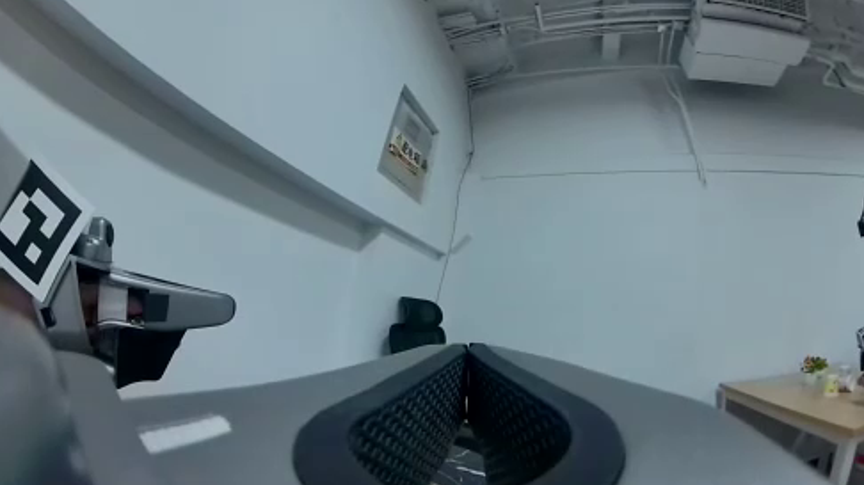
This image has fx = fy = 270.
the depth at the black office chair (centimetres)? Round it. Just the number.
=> 137
